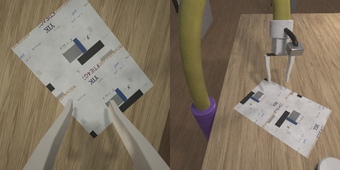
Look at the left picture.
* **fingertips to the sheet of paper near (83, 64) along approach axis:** 9.6 centimeters.
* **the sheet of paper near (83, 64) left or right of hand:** Left.
